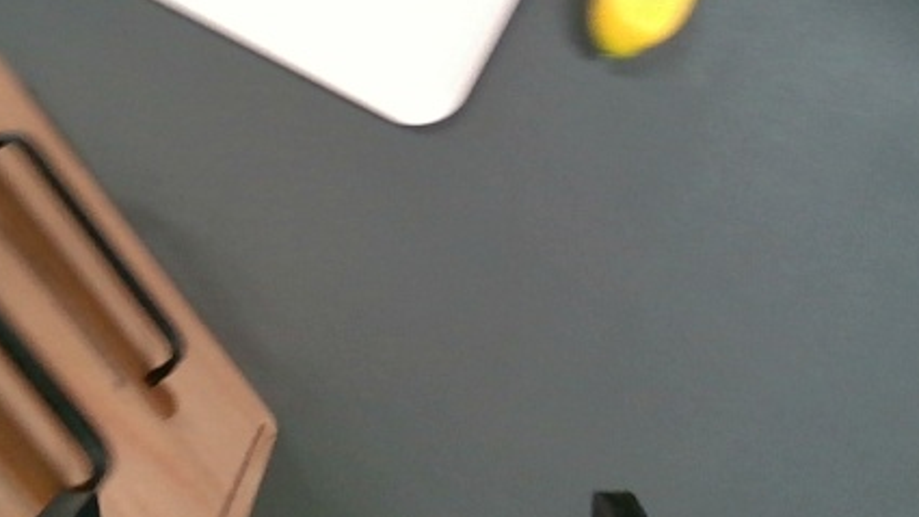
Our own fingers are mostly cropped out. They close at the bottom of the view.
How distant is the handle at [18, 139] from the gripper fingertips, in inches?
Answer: approx. 15.1 inches
